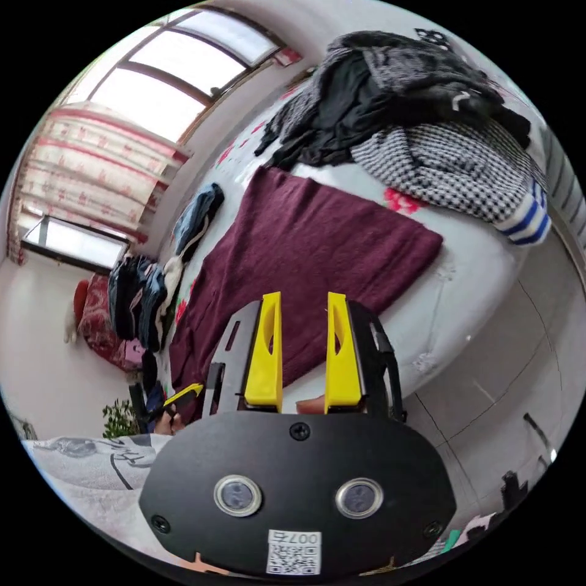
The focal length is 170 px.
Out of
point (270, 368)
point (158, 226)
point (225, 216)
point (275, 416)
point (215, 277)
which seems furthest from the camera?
point (158, 226)

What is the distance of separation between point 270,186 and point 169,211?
79.30 inches

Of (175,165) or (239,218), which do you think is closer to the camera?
(239,218)

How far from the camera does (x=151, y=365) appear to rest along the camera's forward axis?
1016mm

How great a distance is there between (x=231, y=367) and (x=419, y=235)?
30.2 cm

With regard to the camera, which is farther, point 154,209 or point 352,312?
point 154,209

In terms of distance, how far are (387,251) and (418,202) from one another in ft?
0.413

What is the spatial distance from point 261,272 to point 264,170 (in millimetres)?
399

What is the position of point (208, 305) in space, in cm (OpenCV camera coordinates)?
(-28.6, 4.0, 54.2)

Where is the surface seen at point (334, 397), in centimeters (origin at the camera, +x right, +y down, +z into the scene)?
(1.6, 4.1, 5.9)

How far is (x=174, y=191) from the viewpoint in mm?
1588

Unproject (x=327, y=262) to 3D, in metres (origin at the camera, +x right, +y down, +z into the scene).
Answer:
(0.065, -0.057, 0.323)

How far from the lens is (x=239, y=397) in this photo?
0.195 feet

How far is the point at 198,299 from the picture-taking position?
60.4 centimetres

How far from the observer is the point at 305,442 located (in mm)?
40

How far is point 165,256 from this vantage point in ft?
4.991

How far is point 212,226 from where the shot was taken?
790 mm

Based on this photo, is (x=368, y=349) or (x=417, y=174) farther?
(x=417, y=174)

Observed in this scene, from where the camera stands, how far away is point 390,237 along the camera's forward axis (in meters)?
0.257

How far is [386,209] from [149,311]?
1183 mm

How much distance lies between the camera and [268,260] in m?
0.420

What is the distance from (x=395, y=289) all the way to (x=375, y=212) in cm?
15.6

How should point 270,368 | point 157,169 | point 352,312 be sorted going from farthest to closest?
point 157,169
point 352,312
point 270,368
